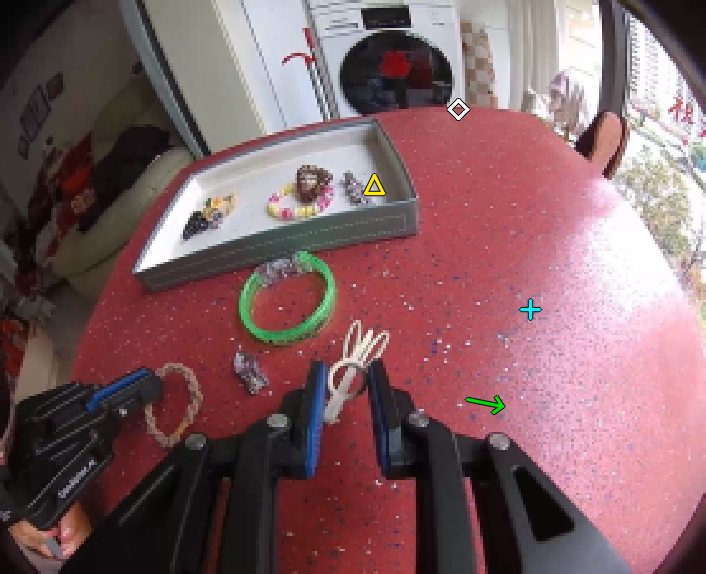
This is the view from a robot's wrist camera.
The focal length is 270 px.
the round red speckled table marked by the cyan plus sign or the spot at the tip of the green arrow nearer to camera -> The spot at the tip of the green arrow, it seems.
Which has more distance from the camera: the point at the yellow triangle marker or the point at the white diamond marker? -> The farther one is the point at the white diamond marker.
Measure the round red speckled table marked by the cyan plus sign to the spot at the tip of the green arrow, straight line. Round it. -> Roughly 7 cm in a straight line.
